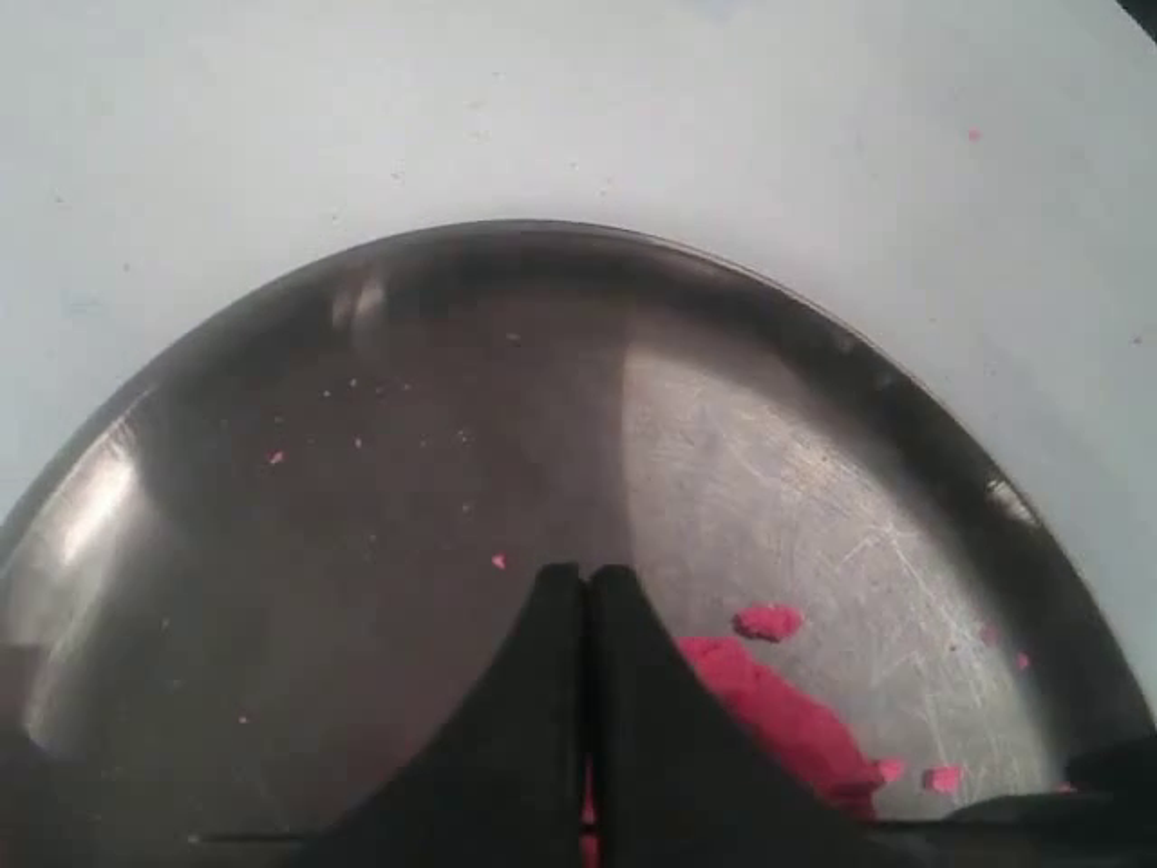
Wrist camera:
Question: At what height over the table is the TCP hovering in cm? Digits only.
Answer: 5.9

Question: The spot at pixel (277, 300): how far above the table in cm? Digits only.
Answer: 1.6

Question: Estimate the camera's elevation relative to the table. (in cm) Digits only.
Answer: 16.6

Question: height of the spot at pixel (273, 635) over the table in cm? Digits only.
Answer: 0.0

